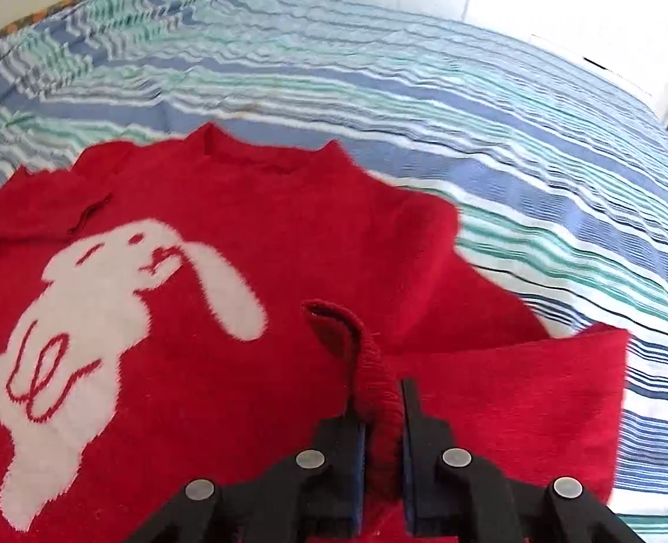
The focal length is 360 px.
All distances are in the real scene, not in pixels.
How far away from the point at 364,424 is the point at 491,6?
2137 millimetres

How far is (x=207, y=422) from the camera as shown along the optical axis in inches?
5.57

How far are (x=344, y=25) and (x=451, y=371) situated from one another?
36.99 inches

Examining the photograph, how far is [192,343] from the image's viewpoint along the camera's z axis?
0.17 m

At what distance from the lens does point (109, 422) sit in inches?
5.36

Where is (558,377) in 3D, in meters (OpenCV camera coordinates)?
(0.096, 0.045, 0.127)

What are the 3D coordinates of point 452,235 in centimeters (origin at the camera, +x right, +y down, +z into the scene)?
(7.1, -2.3, 20.8)

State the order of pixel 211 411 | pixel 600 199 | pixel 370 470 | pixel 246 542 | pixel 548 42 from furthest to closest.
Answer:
pixel 548 42 → pixel 600 199 → pixel 211 411 → pixel 370 470 → pixel 246 542

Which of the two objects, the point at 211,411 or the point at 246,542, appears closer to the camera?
the point at 246,542

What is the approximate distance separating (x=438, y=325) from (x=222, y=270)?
0.417ft

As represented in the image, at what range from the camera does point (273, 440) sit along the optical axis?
0.14 m

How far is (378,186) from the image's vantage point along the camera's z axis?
24.6 cm

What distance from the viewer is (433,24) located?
89.2 cm

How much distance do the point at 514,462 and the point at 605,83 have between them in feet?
4.39

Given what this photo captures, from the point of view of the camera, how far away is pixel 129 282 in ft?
0.64

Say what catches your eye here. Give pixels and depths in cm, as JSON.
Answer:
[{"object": "striped bedspread", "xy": [549, 140], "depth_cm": 37.3}, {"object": "small red knit sweater", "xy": [269, 246], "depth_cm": 21.7}]

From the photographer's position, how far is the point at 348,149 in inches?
11.80

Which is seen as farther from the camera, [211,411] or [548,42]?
[548,42]
